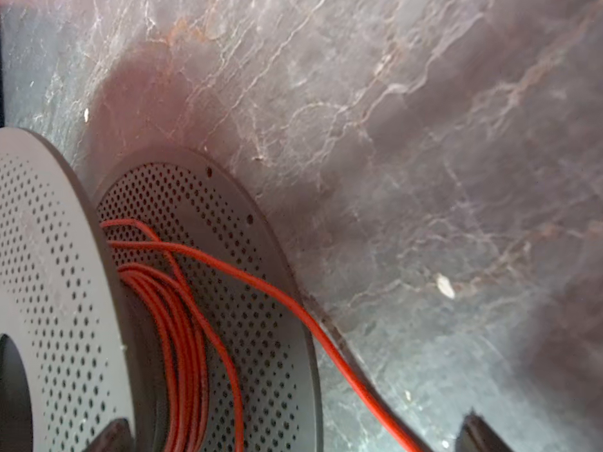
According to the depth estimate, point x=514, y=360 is 111 millimeters from the camera.
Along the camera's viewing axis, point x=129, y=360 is 106 millimeters out.
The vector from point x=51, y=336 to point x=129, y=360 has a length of 43 millimeters.
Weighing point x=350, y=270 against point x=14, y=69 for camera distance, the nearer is point x=350, y=270.
